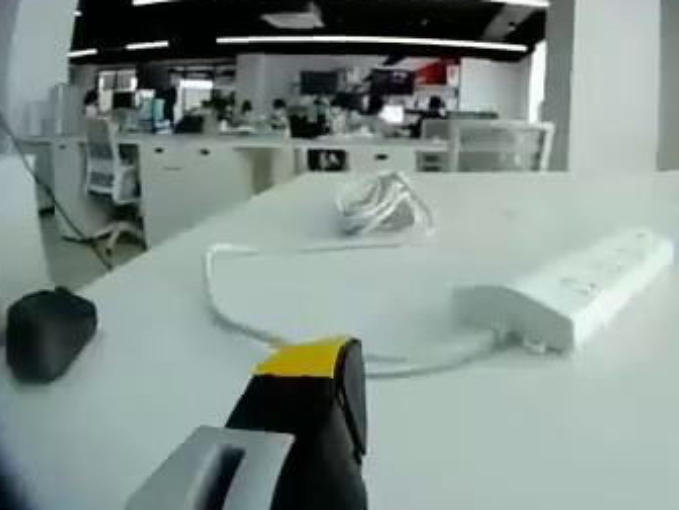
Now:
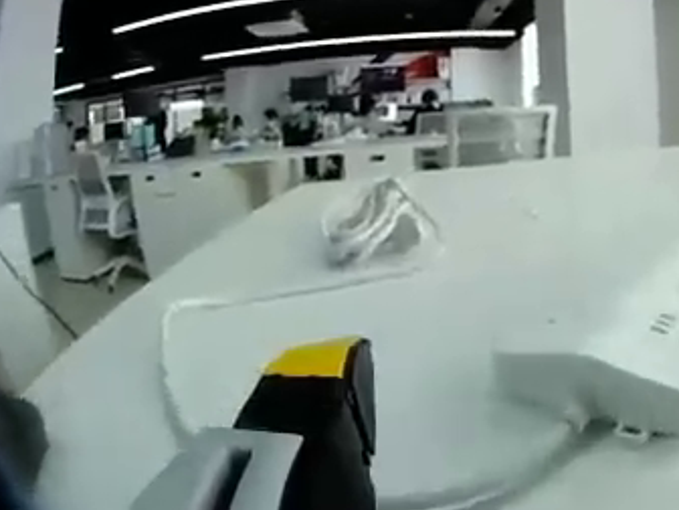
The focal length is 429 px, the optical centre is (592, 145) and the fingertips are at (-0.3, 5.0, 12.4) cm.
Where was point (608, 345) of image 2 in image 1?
[528, 286]
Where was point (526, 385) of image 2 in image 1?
[470, 308]
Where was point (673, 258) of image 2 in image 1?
[600, 246]
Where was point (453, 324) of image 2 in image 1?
[431, 278]
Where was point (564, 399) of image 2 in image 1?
[493, 317]
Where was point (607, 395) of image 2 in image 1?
[522, 318]
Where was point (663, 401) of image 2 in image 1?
[555, 325]
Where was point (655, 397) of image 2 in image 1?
[551, 321]
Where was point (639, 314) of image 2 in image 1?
[558, 273]
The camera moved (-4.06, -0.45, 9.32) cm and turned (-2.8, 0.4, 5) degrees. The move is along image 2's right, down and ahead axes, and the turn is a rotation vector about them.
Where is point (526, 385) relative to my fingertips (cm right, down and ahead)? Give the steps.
Same point in image 1: (470, 308)
Lens distortion: too large to triangulate
Depth: about 16.2 cm
Right of the camera: about -2.8 cm
Down from the camera: about 10.3 cm
Offset = (right, down, depth) - fingertips = (-2.8, 10.3, 16.2) - (-0.3, 5.0, 12.4) = (-2.5, 5.3, 3.8) cm
Is that point where the fingertips would close? no
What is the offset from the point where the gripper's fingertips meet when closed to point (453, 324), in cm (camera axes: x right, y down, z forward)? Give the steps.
Same point in image 1: (431, 278)
Lens distortion: noticeable, but triangulation still works here
With the camera's turn undone = (431, 278) rotated by (2.8, -0.4, -5) degrees = (441, 269)
Disparity in y = 269 - 324 = -55 px
Pixels from centre = 269 - 145 = 124 px
Depth = (focal length * move down - pixels from centre * move ahead) / disparity = (429 * (-0.45) - 124 * 9.32) / (-55) = (-193.05 - 1155.68) / (-55) = -1348.73 / (-55) = 24.5 cm
Right of the camera: about -8.8 cm
Down from the camera: about 11.4 cm
Offset = (right, down, depth) - fingertips = (-8.8, 11.4, 24.5) - (-0.3, 5.0, 12.4) = (-8.5, 6.4, 12.1) cm
Is that point where the fingertips would close? no
